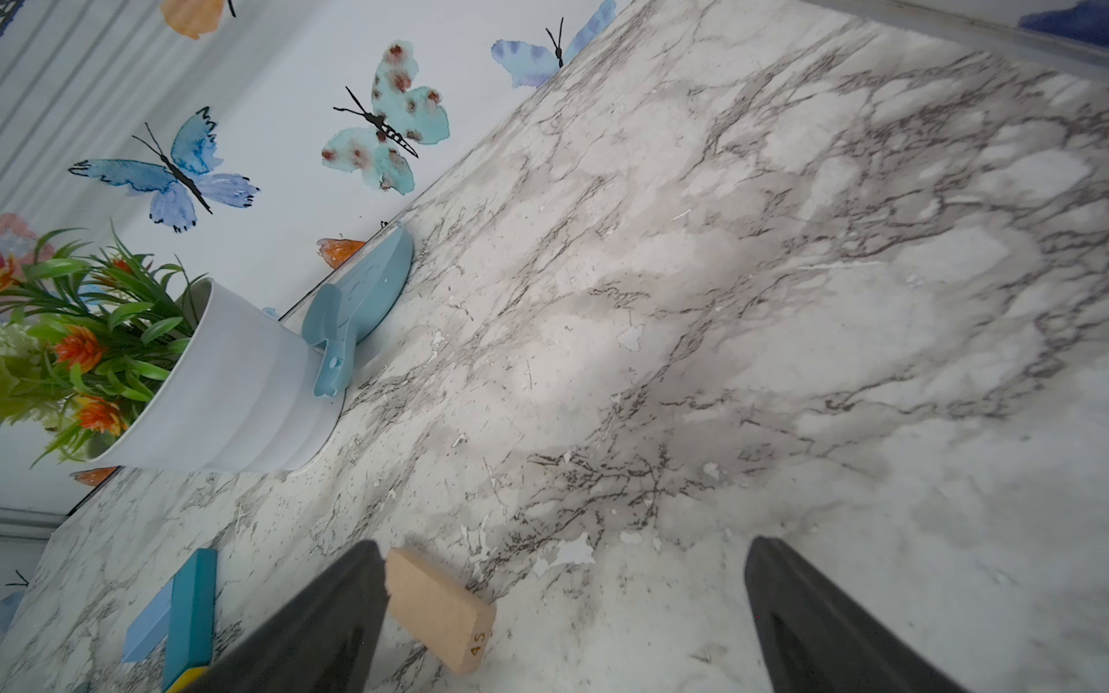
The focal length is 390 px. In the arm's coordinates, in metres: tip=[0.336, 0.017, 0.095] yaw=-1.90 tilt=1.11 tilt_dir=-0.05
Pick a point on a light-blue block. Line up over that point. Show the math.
Light-blue block: pixel (148, 629)
Where the gripper would land: (665, 586)
Gap right in the image ≈ -0.430 m
Gap up in the image ≈ -0.021 m
Image right, in the arm's axes = (cos(yaw), sin(yaw)) = (cos(-1.90), sin(-1.90)) = (-0.323, -0.946)
Image up, in the arm's axes = (-sin(yaw), cos(yaw)) = (0.946, -0.323)
Move = gap right * image right + gap up * image up = -0.430 * (-0.323, -0.946) + (-0.021) * (0.946, -0.323) = (0.119, 0.414) m
Target = tip + move = (0.336, 0.017) + (0.119, 0.414) = (0.455, 0.431) m
Length of the move = sqrt(0.119^2 + 0.414^2) = 0.431 m
Lined up before the move (within 0.02 m)? 0.431 >= 0.02, so no
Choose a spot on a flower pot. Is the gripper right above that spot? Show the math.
Flower pot: pixel (233, 414)
Where the gripper would land: (665, 586)
Gap right in the image ≈ -0.259 m
Gap up in the image ≈ 0.094 m
Image right, in the arm's axes = (cos(yaw), sin(yaw)) = (cos(-1.90), sin(-1.90)) = (-0.323, -0.946)
Image up, in the arm's axes = (-sin(yaw), cos(yaw)) = (0.946, -0.323)
Move = gap right * image right + gap up * image up = -0.259 * (-0.323, -0.946) + 0.094 * (0.946, -0.323) = (0.173, 0.215) m
Target = tip + move = (0.336, 0.017) + (0.173, 0.215) = (0.509, 0.232) m
Length of the move = sqrt(0.173^2 + 0.215^2) = 0.276 m
Lined up (within 0.02 m)? 0.276 >= 0.02, so no
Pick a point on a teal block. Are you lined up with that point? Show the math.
Teal block: pixel (194, 581)
Where the gripper would land: (665, 586)
Gap right in the image ≈ -0.380 m
Gap up in the image ≈ 0.010 m
Image right, in the arm's axes = (cos(yaw), sin(yaw)) = (cos(-1.90), sin(-1.90)) = (-0.323, -0.946)
Image up, in the arm's axes = (-sin(yaw), cos(yaw)) = (0.946, -0.323)
Move = gap right * image right + gap up * image up = -0.380 * (-0.323, -0.946) + 0.010 * (0.946, -0.323) = (0.132, 0.356) m
Target = tip + move = (0.336, 0.017) + (0.132, 0.356) = (0.468, 0.373) m
Length of the move = sqrt(0.132^2 + 0.356^2) = 0.380 m
Lined up (within 0.02 m)? 0.380 >= 0.02, so no
